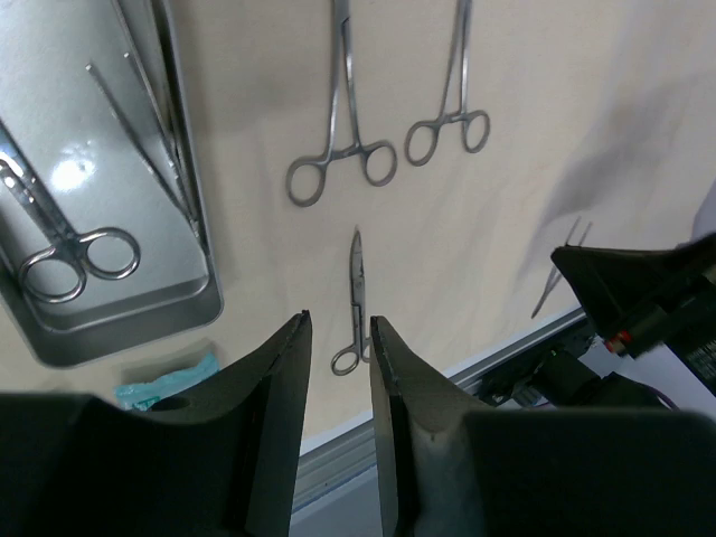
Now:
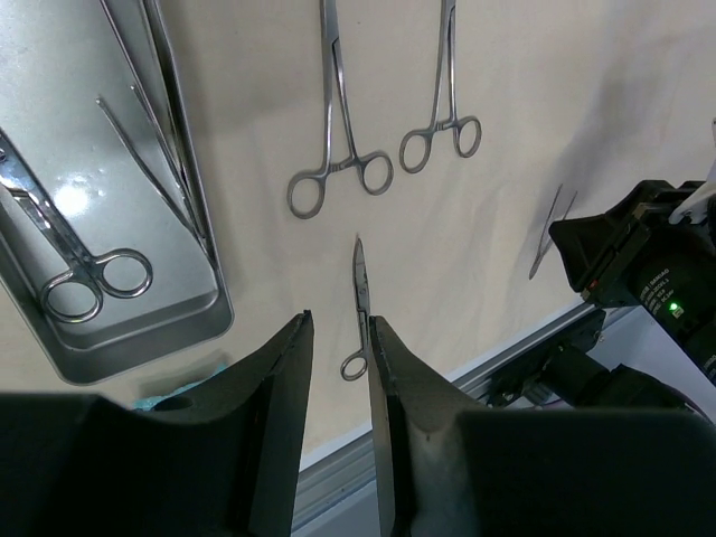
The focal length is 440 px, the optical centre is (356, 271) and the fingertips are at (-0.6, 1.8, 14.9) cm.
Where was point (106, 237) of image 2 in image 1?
[93, 214]
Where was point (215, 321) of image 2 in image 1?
[204, 308]
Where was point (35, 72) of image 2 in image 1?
[19, 30]
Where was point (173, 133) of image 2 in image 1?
[169, 108]
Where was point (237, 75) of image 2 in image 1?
[240, 50]
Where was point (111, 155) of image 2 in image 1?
[101, 127]
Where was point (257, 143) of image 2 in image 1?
[258, 125]
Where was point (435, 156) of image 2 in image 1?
[441, 149]
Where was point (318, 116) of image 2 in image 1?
[322, 100]
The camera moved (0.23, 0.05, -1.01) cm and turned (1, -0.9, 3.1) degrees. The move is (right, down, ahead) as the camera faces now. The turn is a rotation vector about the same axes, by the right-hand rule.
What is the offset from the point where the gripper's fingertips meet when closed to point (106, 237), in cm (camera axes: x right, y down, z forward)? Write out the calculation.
In image 1: (93, 214)
Lens distortion: small
With the camera's turn undone = (93, 214) rotated by (-1, 0.9, -3.1) degrees = (100, 236)
Disparity in x = 100 − 106 = -6 px, too small to triangulate
Depth by eye ≈ 21.6 cm
Right of the camera = (x − centre x) × depth ÷ focal length = (106 − 356) × 21.6 ÷ 440 = -12.3 cm
Down from the camera = (y − centre y) × depth ÷ focal length = (237 − 271) × 21.6 ÷ 440 = -1.7 cm
Offset = (right, down, depth) − fingertips = (-12.3, -1.7, 21.6) − (-0.6, 1.8, 14.9) = (-11.7, -3.5, 6.7) cm
Would the fingertips close on that exact spot? no
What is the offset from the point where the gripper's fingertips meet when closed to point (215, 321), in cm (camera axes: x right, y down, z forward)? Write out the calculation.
In image 1: (204, 308)
Lens distortion: small
With the camera's turn undone = (204, 308) rotated by (-1, 0.9, -3.1) degrees = (214, 323)
Disparity in y = 323 − 321 = 2 px, too small to triangulate
Depth by eye ≈ 25.5 cm
Right of the camera = (x − centre x) × depth ÷ focal length = (215 − 356) × 25.5 ÷ 440 = -8.2 cm
Down from the camera = (y − centre y) × depth ÷ focal length = (321 − 271) × 25.5 ÷ 440 = 2.9 cm
Offset = (right, down, depth) − fingertips = (-8.2, 2.9, 25.5) − (-0.6, 1.8, 14.9) = (-7.6, 1.1, 10.6) cm
Would the fingertips close on that exact spot? no
